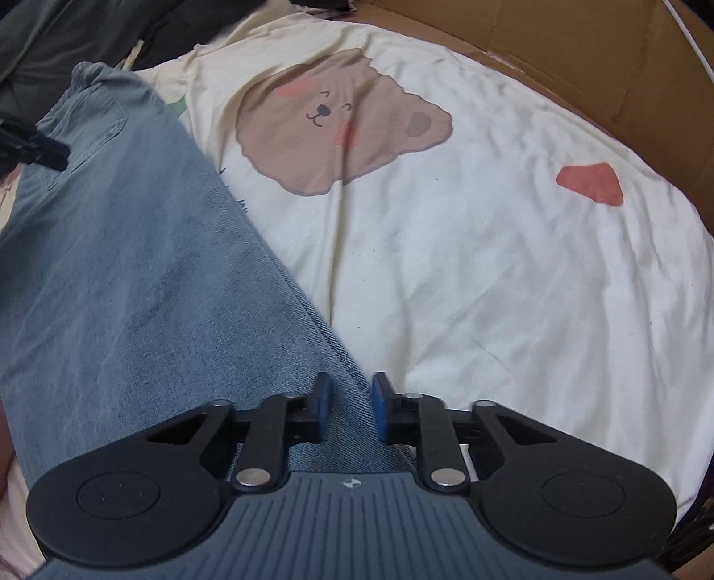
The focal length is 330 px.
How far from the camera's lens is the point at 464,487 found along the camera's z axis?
0.186 ft

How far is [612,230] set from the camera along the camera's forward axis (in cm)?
21.3

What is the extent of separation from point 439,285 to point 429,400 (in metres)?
0.122

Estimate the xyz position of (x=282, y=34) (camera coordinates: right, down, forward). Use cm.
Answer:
(-11.0, -38.8, 35.2)

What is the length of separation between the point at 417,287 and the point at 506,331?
2.54 inches

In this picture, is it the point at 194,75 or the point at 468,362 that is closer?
the point at 468,362

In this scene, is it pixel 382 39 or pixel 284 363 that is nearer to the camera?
pixel 284 363

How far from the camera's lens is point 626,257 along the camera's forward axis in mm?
204

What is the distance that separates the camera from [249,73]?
30.4 cm

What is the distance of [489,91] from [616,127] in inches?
6.55

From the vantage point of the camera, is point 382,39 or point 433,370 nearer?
point 433,370

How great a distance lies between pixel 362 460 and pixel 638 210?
30.6cm

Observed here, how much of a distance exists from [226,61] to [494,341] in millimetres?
443

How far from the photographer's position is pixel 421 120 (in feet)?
0.866

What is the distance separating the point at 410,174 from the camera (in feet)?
0.797

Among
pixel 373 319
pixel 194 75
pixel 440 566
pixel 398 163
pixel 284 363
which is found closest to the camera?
pixel 440 566

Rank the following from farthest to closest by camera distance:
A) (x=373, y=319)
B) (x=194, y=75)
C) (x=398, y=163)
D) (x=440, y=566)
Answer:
1. (x=194, y=75)
2. (x=398, y=163)
3. (x=373, y=319)
4. (x=440, y=566)

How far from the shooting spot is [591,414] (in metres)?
0.172

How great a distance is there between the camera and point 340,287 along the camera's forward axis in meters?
0.209

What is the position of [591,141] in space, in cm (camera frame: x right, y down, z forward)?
(23.6, -16.7, 24.9)

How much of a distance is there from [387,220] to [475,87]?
20.8cm

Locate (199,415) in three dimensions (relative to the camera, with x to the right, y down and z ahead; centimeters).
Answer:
(-4.5, 3.1, 8.3)

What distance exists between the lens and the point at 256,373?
17.5 cm
